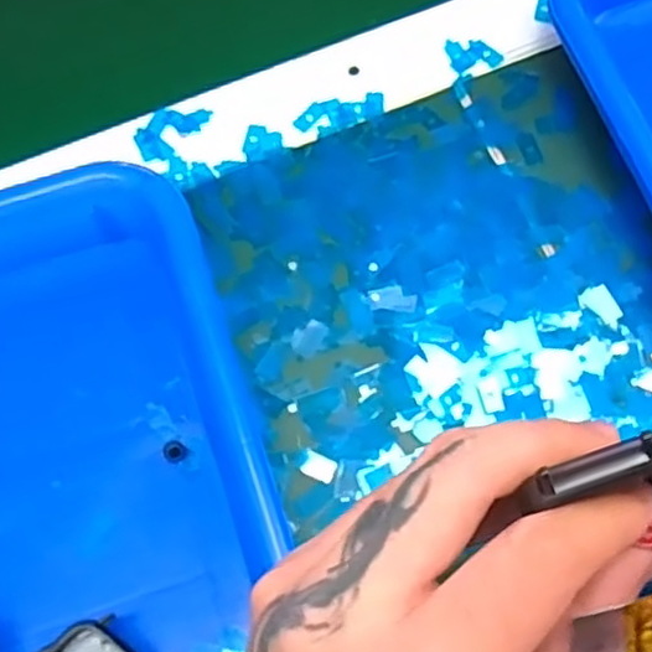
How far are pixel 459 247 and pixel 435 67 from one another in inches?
3.37

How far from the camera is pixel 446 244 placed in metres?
0.33

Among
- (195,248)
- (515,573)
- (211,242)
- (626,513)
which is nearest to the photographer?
(515,573)

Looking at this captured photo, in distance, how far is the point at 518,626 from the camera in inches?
5.63

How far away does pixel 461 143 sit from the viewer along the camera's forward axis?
342 millimetres

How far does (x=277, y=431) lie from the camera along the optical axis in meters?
0.31

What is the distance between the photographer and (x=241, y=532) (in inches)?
11.17

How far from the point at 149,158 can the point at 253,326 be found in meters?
0.09

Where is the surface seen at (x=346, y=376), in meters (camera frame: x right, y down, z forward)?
(0.009, 0.020, 0.311)

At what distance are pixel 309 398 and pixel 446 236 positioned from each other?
86mm

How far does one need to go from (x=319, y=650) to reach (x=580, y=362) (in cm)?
18.6

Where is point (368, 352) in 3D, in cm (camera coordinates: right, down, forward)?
(1.8, 1.1, 31.3)

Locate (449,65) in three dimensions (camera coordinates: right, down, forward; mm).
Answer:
(55, -112, 357)

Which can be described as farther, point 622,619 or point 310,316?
point 310,316

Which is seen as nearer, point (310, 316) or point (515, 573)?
point (515, 573)

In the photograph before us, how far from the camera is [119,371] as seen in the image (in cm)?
32.1

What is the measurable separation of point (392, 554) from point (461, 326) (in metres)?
0.17

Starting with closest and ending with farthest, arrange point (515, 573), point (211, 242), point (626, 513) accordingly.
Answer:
point (515, 573) < point (626, 513) < point (211, 242)

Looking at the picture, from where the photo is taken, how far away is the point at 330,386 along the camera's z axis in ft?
1.02

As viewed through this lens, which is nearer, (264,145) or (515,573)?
(515,573)

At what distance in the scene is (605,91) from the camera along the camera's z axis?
0.31 m

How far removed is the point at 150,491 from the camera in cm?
30.2

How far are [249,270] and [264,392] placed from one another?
51mm
